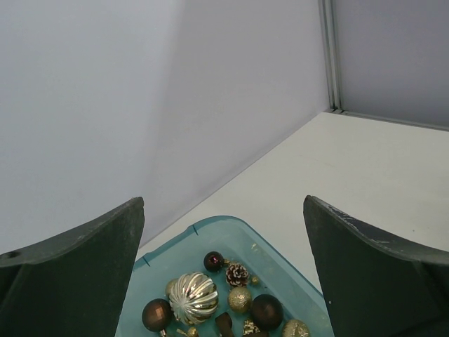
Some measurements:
Please provide the x, y, z coordinates, in millimeters, of the pinecone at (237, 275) in a frame centered at the closed fingertips of the gripper and aligned with the camera (x right, y down, z forward).
[19, 153, 296]
